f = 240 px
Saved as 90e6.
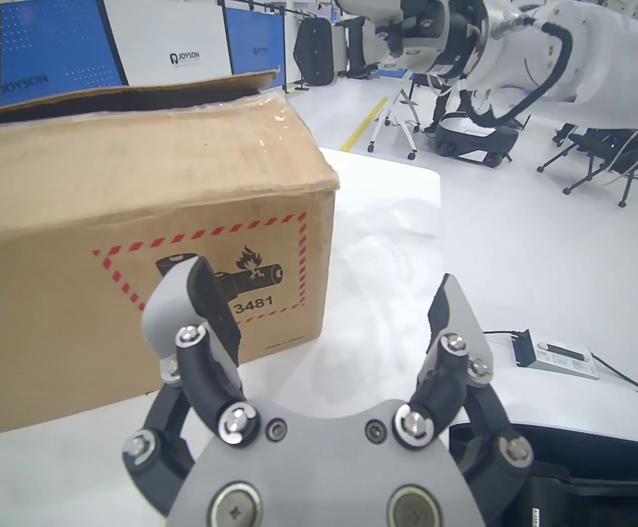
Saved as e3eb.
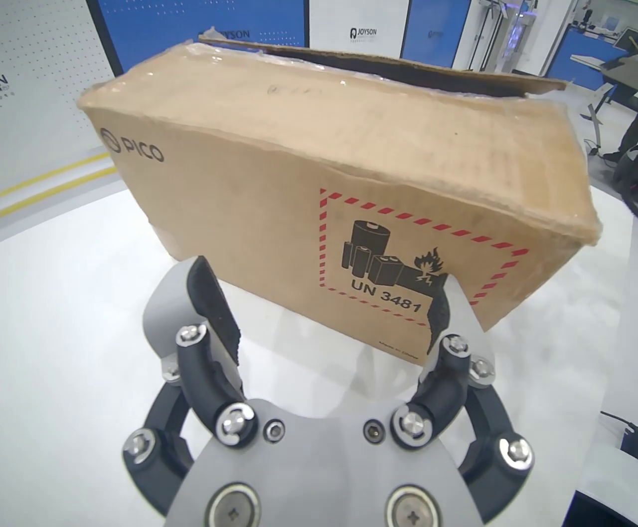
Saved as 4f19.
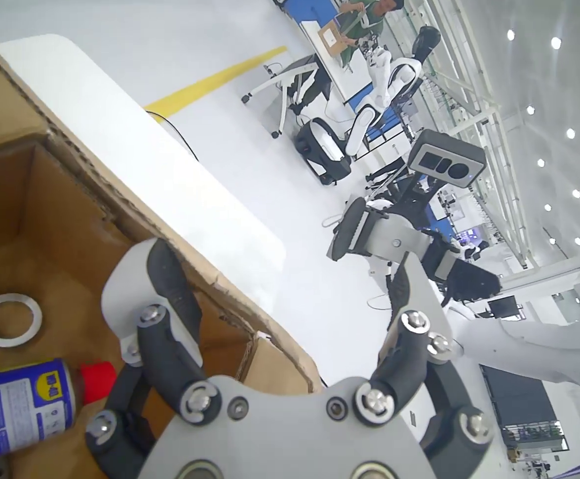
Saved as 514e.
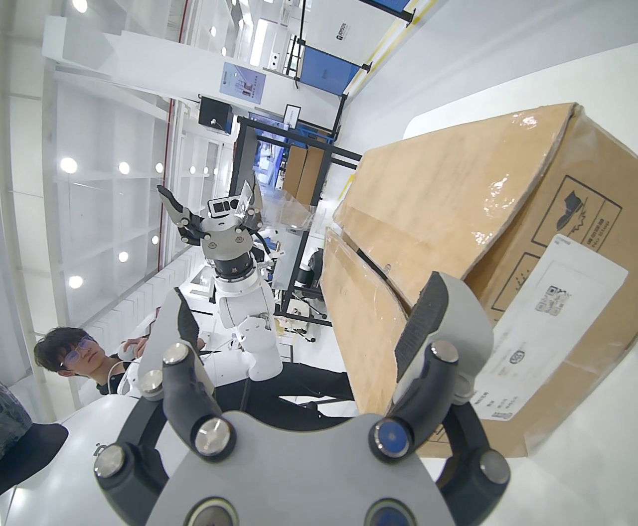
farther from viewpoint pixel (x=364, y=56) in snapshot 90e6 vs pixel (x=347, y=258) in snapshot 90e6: pixel (x=347, y=258) in snapshot 90e6
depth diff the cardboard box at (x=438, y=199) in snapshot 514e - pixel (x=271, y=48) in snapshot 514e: -14 feet
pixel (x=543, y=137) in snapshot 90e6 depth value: 9 feet
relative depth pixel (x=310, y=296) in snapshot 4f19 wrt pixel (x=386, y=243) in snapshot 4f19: 5 feet
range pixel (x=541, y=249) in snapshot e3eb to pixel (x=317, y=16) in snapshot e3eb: 9 feet
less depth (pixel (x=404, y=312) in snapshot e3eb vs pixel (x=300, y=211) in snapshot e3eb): pixel (x=300, y=211) in snapshot e3eb
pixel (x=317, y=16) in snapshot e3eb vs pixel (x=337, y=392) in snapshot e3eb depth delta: 6 feet
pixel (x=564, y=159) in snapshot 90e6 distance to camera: 8 feet
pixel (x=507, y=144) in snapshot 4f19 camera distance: 16 feet
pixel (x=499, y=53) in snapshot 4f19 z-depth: 14 feet
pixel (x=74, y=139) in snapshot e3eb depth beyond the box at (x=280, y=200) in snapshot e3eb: 4 feet
